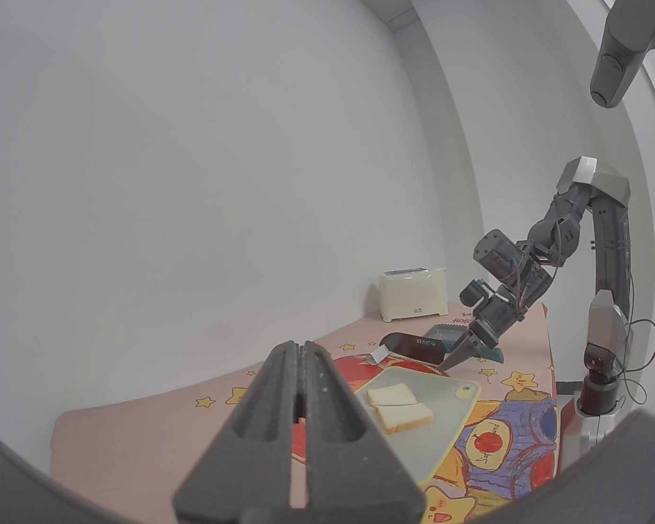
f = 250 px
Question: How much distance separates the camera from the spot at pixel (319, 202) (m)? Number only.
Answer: 0.778

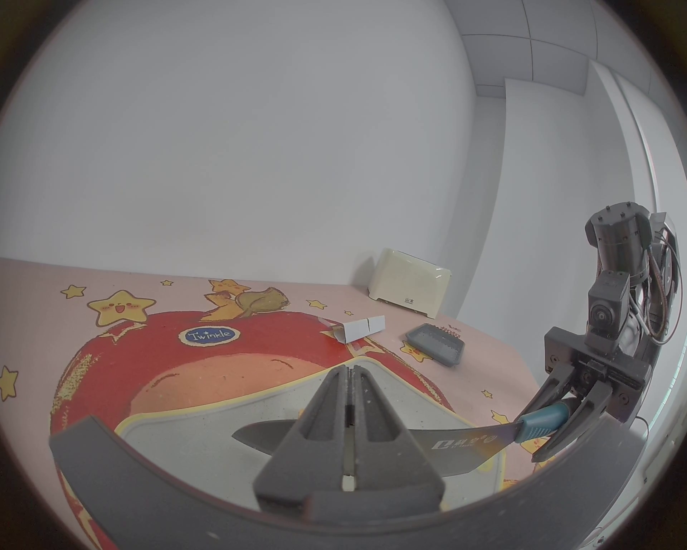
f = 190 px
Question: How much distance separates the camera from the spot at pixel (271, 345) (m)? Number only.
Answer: 0.195

